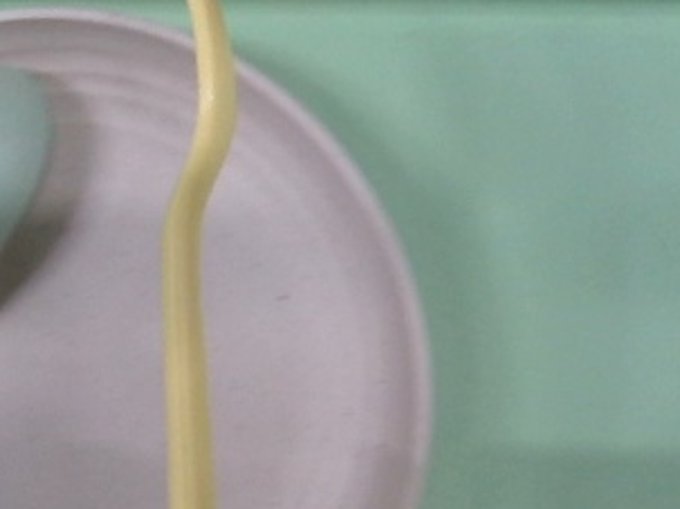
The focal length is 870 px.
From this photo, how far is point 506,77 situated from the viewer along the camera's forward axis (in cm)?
23.5

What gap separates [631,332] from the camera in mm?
238

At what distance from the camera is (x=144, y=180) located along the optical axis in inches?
9.15

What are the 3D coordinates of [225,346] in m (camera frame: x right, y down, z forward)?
(-0.031, 0.025, 0.235)

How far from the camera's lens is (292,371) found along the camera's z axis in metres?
0.236

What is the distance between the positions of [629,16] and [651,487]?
12.5cm

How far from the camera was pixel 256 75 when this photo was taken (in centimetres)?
21.3

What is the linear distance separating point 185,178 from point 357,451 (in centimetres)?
10.9

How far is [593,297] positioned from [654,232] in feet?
0.075

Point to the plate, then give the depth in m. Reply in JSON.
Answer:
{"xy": [297, 398], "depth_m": 0.237}

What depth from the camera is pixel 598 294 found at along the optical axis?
23.8cm

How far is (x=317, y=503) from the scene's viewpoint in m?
0.238

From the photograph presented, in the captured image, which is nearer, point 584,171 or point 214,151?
point 214,151

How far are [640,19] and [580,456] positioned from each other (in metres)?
0.117

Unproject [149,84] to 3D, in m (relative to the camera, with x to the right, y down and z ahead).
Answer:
(-0.050, -0.044, 0.223)

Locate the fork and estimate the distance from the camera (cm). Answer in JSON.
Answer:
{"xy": [189, 285], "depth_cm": 16.2}

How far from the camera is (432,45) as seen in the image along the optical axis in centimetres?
23.5

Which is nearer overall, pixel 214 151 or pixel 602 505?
pixel 214 151

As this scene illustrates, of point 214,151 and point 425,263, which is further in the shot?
point 425,263
